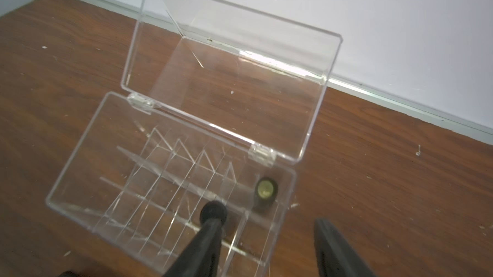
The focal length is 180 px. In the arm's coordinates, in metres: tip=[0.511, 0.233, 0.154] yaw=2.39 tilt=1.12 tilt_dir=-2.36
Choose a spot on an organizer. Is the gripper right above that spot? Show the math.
Organizer: at (228, 69)
Spot straight below the gripper: (251, 250)
Error right in the picture ≈ -0.053 m
Error up in the picture ≈ 0.266 m
Picture right, in the arm's axes = (cos(yaw), sin(yaw)) = (cos(2.39), sin(2.39)) = (-0.731, 0.683)
Picture up, in the arm's axes = (-sin(yaw), cos(yaw)) = (-0.683, -0.731)
Move = error right · picture right + error up · picture up = -0.053 · (-0.731, 0.683) + 0.266 · (-0.683, -0.731) = (-0.143, -0.231) m
New position = tip + move = (0.511, 0.233) + (-0.143, -0.231) = (0.368, 0.002) m
Distance to move = √((-0.143)² + (-0.231)²) = 0.272 m
Lined up (within 0.02 m)? 0.272 ≥ 0.02, so no
